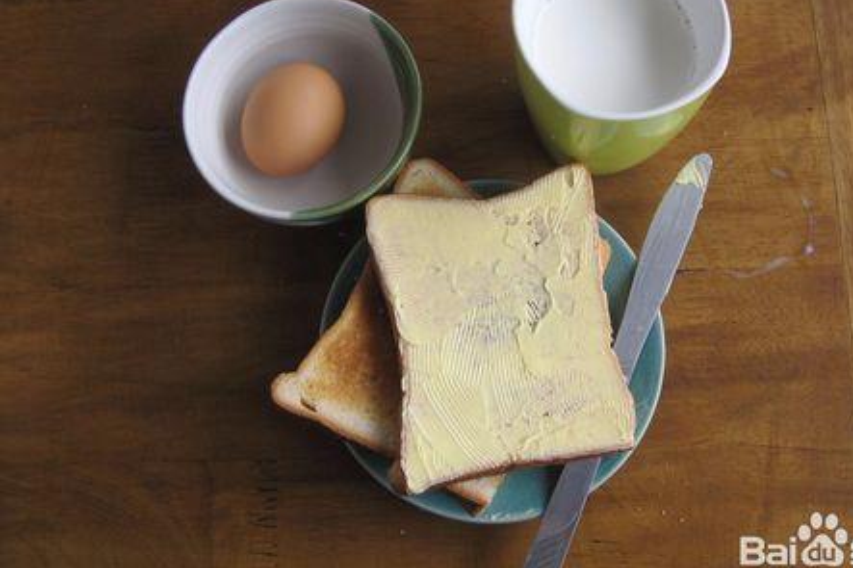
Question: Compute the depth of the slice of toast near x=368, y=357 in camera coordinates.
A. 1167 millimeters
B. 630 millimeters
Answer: B.

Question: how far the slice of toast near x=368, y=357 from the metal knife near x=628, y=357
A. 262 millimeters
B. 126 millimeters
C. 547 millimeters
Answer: B.

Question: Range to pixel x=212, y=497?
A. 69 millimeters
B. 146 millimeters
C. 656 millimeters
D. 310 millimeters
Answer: C.

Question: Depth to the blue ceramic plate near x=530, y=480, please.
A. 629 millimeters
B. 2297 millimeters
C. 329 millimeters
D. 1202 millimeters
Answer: A.

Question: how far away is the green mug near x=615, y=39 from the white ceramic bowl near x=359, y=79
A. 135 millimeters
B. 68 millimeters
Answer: A.

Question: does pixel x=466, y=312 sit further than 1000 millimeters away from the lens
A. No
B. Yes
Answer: A.

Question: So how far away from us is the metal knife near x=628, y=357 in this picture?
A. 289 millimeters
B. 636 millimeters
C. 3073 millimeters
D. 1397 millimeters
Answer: B.

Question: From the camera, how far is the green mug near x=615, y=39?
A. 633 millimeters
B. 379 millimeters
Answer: A.

